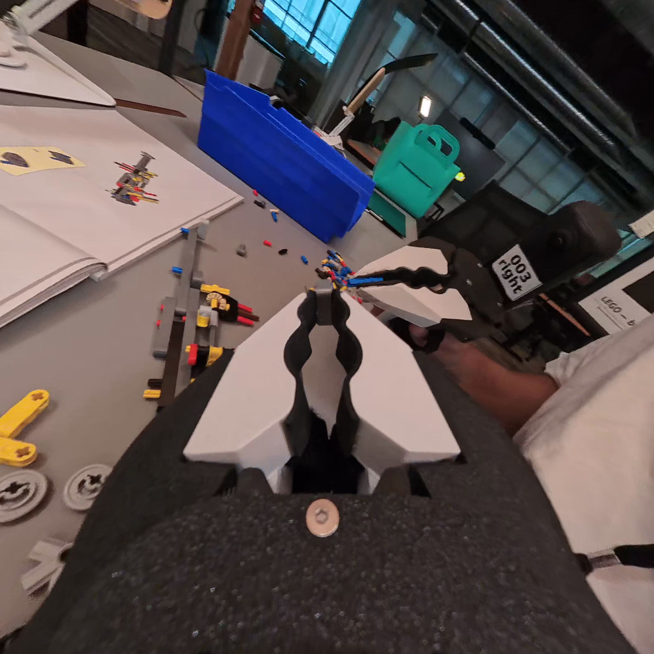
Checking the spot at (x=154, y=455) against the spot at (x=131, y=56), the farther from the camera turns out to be the spot at (x=131, y=56).
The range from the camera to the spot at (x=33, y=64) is 0.336 m.
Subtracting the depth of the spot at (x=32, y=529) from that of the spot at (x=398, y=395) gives -0.033 m.
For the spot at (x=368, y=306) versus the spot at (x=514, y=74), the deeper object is the spot at (x=514, y=74).
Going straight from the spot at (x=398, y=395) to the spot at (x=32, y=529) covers 0.158 m.
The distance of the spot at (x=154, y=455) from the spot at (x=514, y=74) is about 6.685 m.
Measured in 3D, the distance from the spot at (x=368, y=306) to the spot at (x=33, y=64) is 0.514 m.
